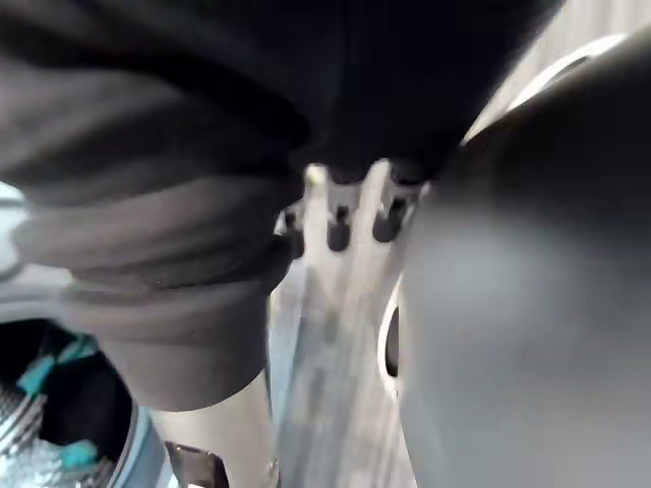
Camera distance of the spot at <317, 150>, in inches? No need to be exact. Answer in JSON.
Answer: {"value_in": 3}
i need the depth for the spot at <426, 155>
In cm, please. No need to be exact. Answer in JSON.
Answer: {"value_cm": 10}
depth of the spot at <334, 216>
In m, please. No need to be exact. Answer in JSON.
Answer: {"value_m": 0.18}
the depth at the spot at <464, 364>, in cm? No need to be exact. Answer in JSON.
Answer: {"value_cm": 7}
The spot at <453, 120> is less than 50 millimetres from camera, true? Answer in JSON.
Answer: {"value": false}
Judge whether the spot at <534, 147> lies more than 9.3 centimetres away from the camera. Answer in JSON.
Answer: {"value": false}
